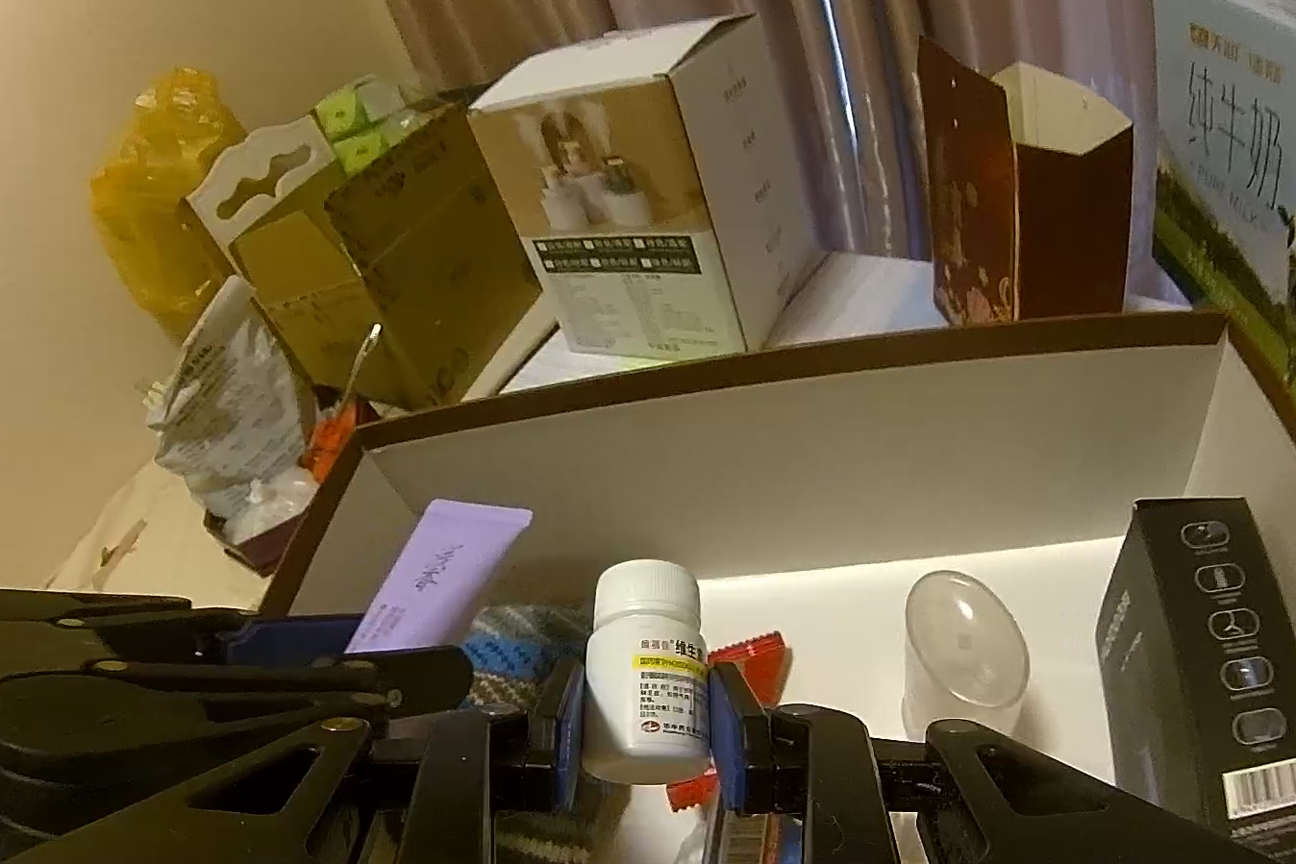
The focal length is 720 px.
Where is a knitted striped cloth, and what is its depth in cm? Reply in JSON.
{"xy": [515, 646], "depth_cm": 29.3}
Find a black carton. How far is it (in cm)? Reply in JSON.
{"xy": [1210, 711], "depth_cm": 13.8}
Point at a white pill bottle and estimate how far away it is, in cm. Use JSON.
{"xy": [644, 706], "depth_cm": 12.6}
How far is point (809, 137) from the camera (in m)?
1.18
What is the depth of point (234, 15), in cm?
112.3
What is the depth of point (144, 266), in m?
1.08
